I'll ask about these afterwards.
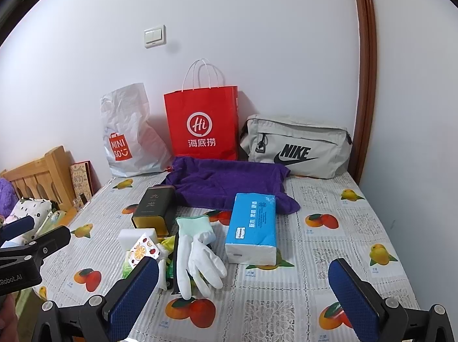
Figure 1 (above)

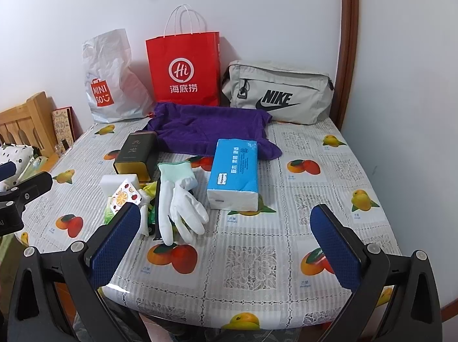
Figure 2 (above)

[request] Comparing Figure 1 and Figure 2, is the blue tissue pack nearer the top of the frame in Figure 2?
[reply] yes
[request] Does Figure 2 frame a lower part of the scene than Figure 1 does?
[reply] yes
